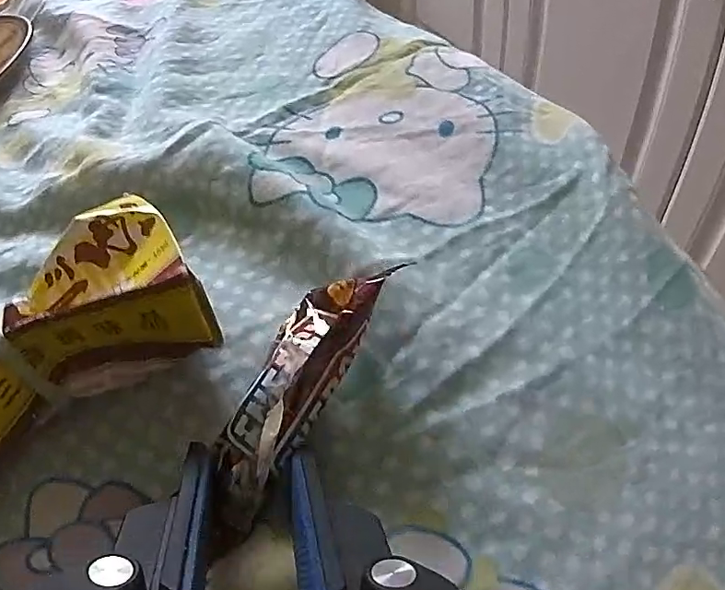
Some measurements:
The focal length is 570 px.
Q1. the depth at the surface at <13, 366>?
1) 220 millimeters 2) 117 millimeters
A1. 2) 117 millimeters

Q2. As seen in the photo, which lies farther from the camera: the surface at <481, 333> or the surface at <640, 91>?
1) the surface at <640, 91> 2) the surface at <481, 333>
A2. 1) the surface at <640, 91>

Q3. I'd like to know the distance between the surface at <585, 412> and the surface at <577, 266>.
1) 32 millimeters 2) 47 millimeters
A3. 2) 47 millimeters

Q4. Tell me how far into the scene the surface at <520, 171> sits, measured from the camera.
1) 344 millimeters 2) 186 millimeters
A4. 2) 186 millimeters

